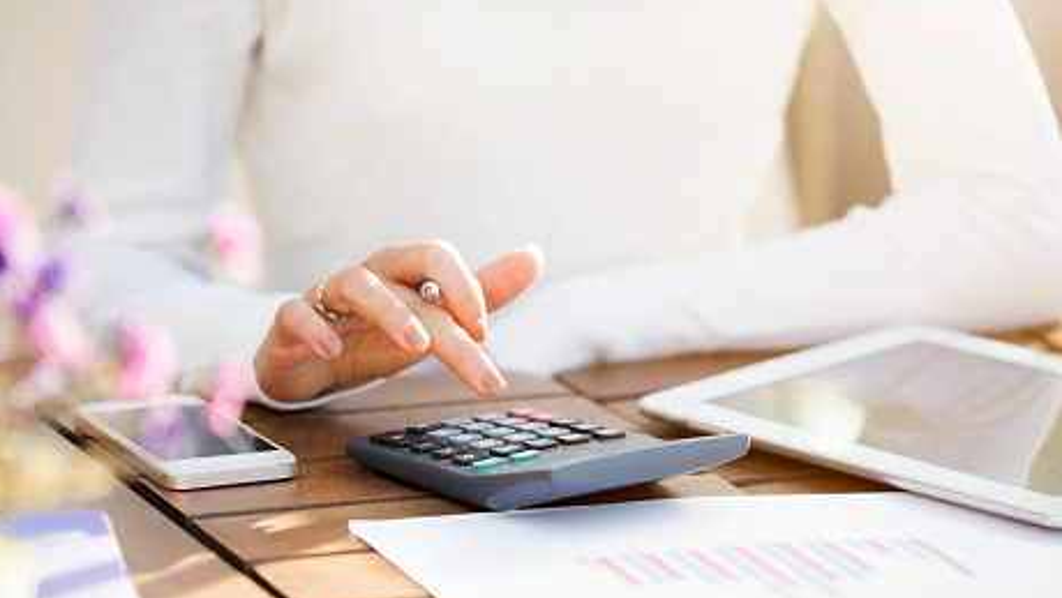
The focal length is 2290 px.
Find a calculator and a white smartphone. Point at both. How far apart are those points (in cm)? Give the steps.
Calculator: pixel (532, 458), depth ≈ 95.2 cm
White smartphone: pixel (183, 442), depth ≈ 99.9 cm
Offset across the image ≈ 15.1 cm
Depth offset = 99.9 − 95.2 = 4.7 cm
Straight-line distance = √(offset across the image² + depth offset²) = √(15.1² + 4.7²) = 15.8 cm
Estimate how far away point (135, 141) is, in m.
1.359
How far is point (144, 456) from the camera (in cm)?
97.6
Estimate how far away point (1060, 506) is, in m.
0.948
